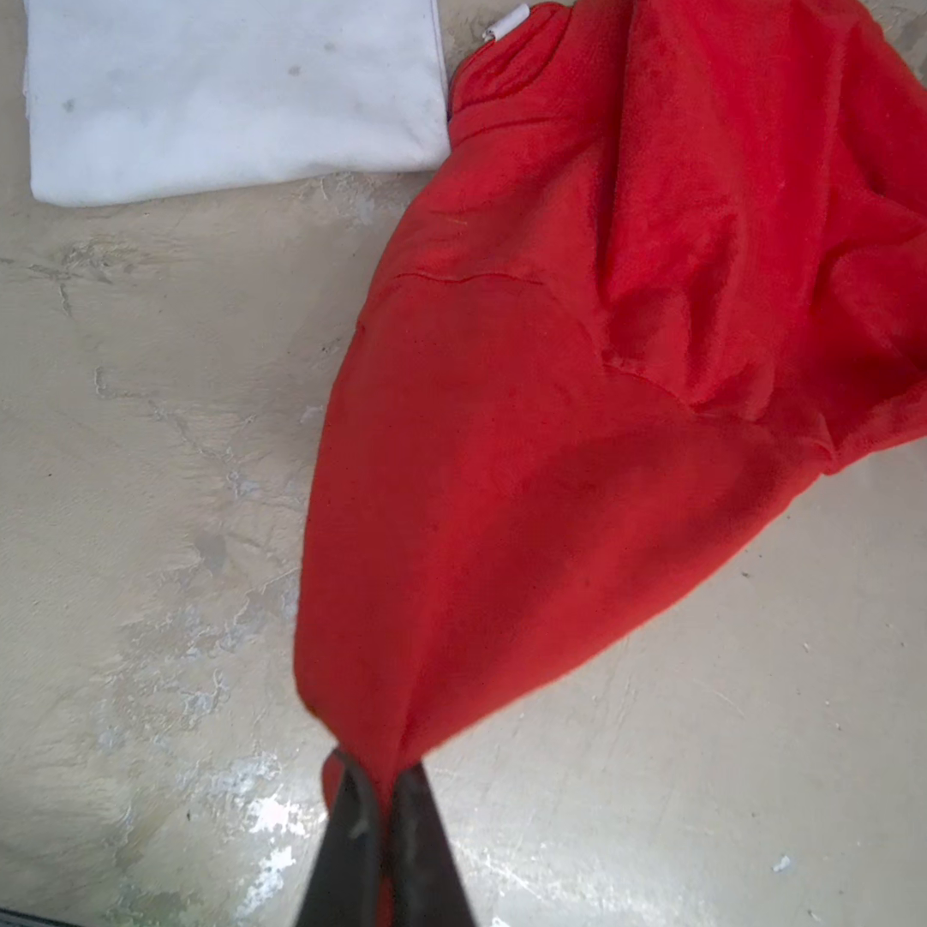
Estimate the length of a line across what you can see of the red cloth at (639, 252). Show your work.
True size ≈ 28.1 cm
Edge pixels: (536, 8), (758, 531)
Size in pixels = √((758 - 536)² + (531 - 8)²) = 568 px
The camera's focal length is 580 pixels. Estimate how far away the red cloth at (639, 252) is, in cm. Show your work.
Depth = focal length × true size / size in pixels = 580 × 28.1 / 568 = 28.7 cm
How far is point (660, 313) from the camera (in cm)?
28.1
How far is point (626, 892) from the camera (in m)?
0.264
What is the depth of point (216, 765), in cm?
26.7
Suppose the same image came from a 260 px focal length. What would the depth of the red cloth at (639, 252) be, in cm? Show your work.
Depth = focal length × true size / size in pixels = 260 × 28.1 / 568 = 12.9 cm
